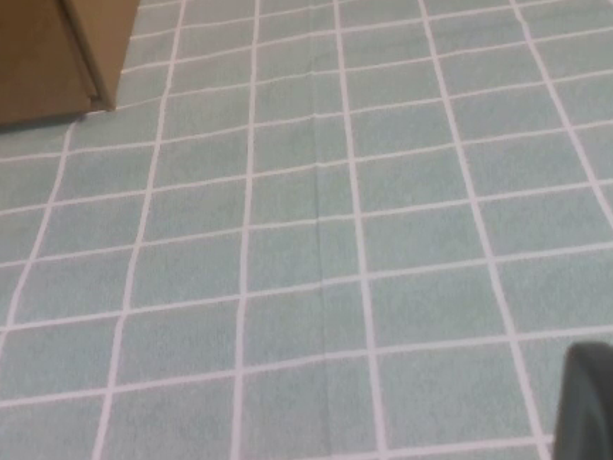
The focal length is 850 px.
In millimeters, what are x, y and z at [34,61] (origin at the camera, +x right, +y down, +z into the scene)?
(-136, -84, 430)

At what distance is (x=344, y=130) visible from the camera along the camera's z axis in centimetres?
41.2

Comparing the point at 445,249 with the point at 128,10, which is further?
the point at 128,10

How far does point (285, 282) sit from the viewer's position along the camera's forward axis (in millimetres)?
336

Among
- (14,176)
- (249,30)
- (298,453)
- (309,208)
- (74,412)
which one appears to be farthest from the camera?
(249,30)

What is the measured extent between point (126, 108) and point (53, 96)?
0.038 m

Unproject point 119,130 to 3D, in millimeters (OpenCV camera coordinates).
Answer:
(-97, -51, 443)

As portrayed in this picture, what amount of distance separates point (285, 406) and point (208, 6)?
0.329m

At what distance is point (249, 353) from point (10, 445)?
0.088m

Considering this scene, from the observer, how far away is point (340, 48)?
475 millimetres

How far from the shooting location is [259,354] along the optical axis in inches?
12.18

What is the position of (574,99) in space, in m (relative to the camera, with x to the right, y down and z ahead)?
(0.124, -0.061, 0.403)

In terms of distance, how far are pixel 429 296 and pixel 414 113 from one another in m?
0.125

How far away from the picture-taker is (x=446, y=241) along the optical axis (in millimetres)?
341

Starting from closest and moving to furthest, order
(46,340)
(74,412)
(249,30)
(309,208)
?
(74,412), (46,340), (309,208), (249,30)

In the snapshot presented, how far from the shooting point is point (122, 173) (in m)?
0.413

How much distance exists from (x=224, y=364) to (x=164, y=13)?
1.003 ft

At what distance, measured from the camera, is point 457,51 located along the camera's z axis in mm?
452

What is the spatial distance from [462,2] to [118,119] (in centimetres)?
20.6

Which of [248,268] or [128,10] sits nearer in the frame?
[248,268]

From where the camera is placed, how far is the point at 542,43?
0.446m

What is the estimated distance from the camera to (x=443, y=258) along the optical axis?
0.334 m
